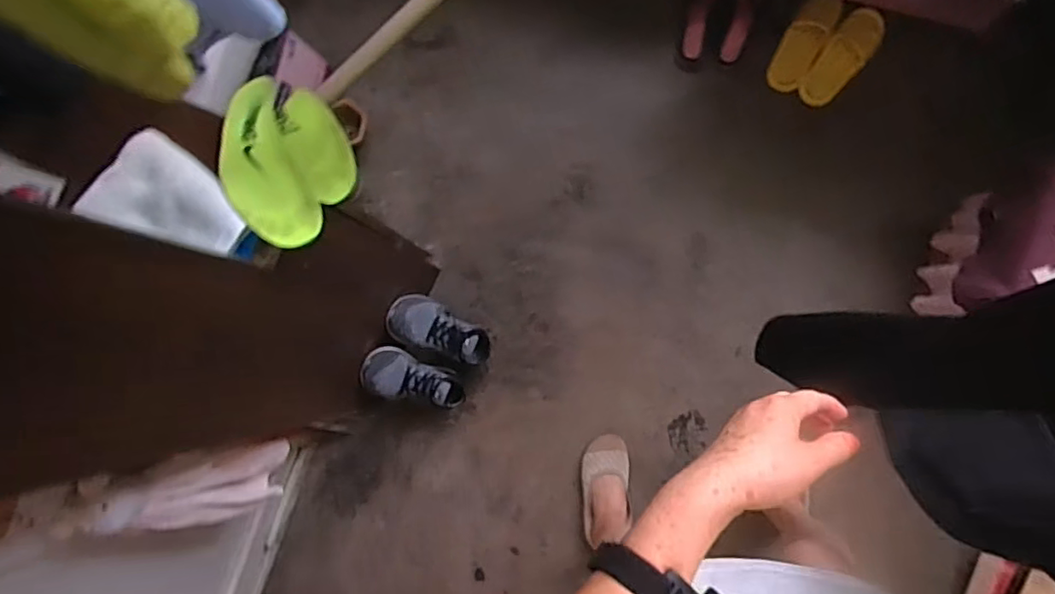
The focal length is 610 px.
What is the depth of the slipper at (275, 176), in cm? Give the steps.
Opposite edges: (241, 87), (300, 247)
Actual size across the view ≈ 20.6 cm
Size in pixels = √((300 − 241)² + (247 − 87)²) = 171 px
Depth = focal length × actual size ÷ size in pixels = 610 × 20.6 ÷ 171 = 73.5 cm
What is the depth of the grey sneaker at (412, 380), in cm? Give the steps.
Opposite edges: (362, 364), (464, 398)
Actual size across the view ≈ 21.8 cm
Size in pixels = √((464 − 362)² + (398 − 364)²) = 108 px
Depth = focal length × actual size ÷ size in pixels = 610 × 21.8 ÷ 108 = 123.1 cm
